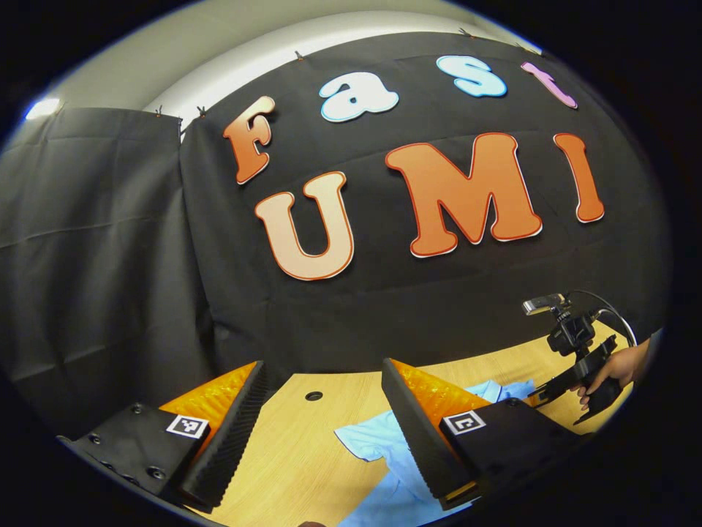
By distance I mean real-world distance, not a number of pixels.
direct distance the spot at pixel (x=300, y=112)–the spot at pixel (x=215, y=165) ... 0.42 m.
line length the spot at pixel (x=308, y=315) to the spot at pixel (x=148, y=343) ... 0.58 m.
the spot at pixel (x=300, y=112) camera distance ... 0.62 m.
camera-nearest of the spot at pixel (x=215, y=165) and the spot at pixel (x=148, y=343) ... The spot at pixel (x=148, y=343).
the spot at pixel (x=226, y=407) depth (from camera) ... 0.08 m.
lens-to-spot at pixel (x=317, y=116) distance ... 0.60 m.
